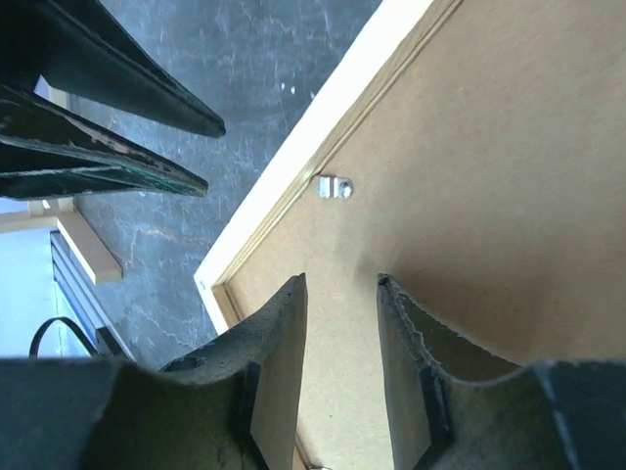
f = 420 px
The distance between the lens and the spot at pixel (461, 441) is 0.054 metres.
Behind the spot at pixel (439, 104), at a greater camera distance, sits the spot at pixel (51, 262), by 0.518 metres.
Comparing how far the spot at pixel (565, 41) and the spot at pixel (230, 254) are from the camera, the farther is the spot at pixel (230, 254).
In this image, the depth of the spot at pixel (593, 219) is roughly 0.105 metres.
